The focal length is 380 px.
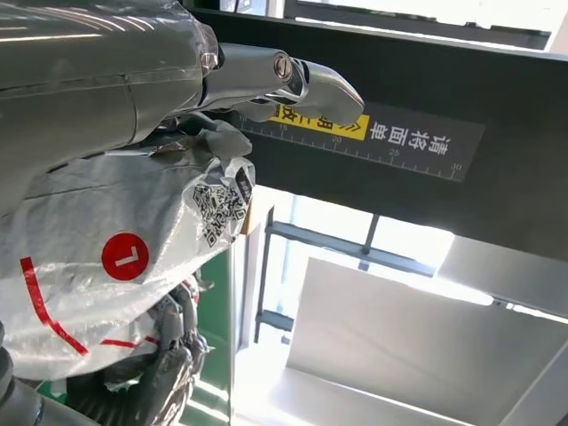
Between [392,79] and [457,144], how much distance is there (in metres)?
0.072

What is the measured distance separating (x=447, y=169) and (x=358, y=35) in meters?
0.128

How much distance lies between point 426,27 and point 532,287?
6.908 feet

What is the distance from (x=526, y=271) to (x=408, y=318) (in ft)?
3.102

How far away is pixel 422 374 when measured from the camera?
348.2 centimetres

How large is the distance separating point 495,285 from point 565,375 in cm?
107.4

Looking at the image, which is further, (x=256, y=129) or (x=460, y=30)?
(x=460, y=30)

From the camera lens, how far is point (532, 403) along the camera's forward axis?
3362mm

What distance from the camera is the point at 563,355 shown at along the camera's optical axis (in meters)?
3.057

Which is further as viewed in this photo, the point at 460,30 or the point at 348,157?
the point at 460,30

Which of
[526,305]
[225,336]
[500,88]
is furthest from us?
[526,305]

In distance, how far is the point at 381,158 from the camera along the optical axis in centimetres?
33.1

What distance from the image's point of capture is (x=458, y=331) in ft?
10.380

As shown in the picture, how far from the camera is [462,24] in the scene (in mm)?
2958

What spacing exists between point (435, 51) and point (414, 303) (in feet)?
10.357

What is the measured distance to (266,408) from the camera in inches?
149.91

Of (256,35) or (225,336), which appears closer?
(256,35)

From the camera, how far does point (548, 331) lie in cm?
295.5

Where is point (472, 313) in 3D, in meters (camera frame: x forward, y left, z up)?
(3.056, -1.469, -0.788)

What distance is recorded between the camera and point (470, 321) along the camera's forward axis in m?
3.093

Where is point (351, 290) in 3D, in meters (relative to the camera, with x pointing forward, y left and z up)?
(3.293, -0.573, -0.662)

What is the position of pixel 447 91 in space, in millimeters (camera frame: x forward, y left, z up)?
(292, -122, 90)

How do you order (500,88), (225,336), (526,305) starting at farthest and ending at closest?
1. (526,305)
2. (225,336)
3. (500,88)
